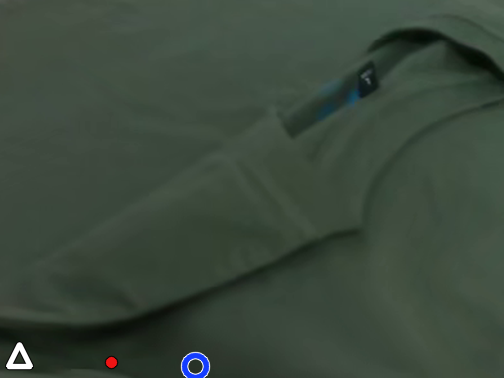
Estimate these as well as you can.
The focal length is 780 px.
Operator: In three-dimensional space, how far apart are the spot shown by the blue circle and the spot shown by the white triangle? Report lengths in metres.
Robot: 0.065
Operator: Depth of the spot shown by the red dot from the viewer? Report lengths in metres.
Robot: 0.288
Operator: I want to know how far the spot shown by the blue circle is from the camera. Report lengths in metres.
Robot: 0.284
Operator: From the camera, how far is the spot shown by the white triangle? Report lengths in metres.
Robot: 0.288
